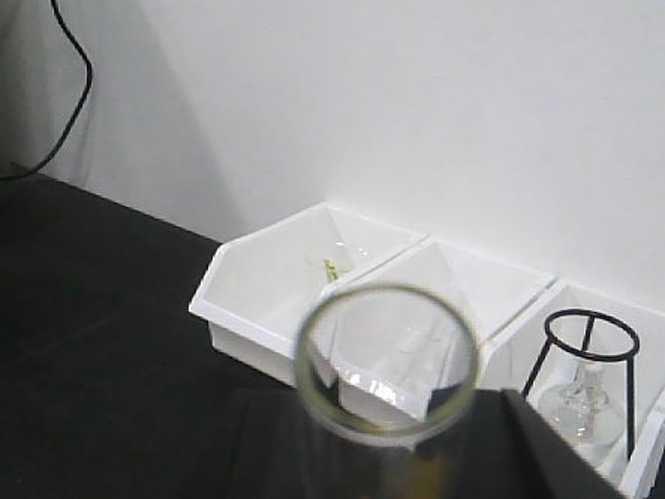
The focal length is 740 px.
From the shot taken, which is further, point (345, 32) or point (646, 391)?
point (345, 32)

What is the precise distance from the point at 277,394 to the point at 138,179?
1.094 meters

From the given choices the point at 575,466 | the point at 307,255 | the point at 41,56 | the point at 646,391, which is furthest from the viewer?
the point at 41,56

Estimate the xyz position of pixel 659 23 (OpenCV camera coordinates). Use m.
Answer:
(0.289, -0.200, 0.644)

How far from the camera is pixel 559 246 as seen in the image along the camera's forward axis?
76.9cm

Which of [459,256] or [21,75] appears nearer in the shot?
[459,256]

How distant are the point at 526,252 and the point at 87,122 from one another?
0.740 m

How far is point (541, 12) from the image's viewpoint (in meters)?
0.703

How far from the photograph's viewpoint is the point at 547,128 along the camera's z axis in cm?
73.6

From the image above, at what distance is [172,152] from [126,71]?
13.5cm

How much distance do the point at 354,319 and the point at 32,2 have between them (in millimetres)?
1225

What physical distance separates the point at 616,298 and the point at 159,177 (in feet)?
2.259

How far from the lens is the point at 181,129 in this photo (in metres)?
1.062

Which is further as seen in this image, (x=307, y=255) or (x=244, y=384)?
(x=307, y=255)

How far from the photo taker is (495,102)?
761mm

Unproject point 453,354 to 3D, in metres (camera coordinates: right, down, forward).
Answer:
(0.015, 0.013, 0.092)

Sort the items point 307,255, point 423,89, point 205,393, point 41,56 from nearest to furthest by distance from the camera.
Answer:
point 205,393, point 423,89, point 307,255, point 41,56

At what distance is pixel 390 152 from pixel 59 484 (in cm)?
48.2

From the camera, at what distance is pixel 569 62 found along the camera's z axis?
702 mm

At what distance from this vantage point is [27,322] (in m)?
0.867

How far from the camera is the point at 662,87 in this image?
659 millimetres

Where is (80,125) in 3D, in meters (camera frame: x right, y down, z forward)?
(-0.400, -0.198, 1.204)

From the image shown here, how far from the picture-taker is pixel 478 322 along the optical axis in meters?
0.830
